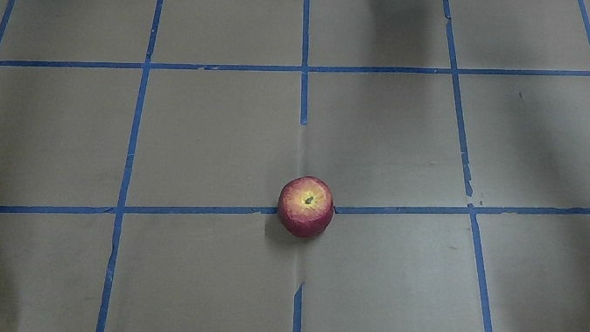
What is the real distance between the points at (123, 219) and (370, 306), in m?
0.356
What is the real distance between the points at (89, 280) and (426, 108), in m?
0.533
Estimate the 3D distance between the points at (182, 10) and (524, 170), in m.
0.609
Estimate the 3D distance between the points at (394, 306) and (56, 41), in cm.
67.0
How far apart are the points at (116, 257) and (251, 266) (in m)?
0.178
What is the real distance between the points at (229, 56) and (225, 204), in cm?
25.5
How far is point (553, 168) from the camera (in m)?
0.906
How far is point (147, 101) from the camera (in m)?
0.932
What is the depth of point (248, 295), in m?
0.793
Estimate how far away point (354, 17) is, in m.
1.033
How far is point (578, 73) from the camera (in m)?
0.990
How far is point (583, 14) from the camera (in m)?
1.052
